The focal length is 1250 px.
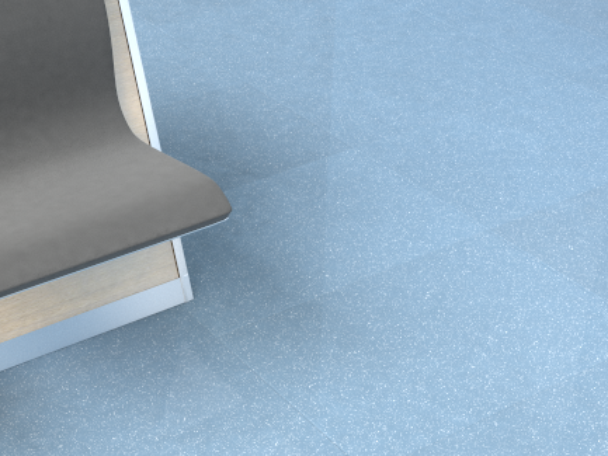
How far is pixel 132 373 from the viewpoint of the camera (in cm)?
239

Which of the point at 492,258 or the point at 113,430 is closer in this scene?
the point at 113,430

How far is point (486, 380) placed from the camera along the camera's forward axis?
7.88ft

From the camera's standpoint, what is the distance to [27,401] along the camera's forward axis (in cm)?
230

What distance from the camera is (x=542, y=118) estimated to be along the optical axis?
3380mm

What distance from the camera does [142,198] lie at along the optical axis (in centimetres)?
215

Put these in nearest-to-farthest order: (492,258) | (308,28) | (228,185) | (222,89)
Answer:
1. (492,258)
2. (228,185)
3. (222,89)
4. (308,28)

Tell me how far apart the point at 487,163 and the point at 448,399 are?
37.6 inches

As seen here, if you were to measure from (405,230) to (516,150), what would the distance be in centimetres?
50

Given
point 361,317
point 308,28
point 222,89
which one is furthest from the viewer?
point 308,28

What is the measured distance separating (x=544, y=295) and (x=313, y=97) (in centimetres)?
106

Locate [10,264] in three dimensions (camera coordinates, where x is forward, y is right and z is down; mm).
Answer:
(1978, -473, 58)

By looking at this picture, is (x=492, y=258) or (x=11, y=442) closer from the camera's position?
(x=11, y=442)

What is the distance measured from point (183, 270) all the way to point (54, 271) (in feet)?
2.01

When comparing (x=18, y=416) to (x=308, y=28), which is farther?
(x=308, y=28)

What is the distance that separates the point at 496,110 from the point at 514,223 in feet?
1.95

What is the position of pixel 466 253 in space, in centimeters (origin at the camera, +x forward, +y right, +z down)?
(280, 36, 6)

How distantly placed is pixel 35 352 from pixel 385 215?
0.92 metres

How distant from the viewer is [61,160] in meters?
2.32

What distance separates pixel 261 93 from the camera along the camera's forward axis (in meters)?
3.49

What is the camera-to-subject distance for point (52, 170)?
228 centimetres

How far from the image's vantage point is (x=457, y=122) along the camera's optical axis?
3350 millimetres

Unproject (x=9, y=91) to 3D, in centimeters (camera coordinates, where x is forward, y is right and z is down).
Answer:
(228, -54, -25)
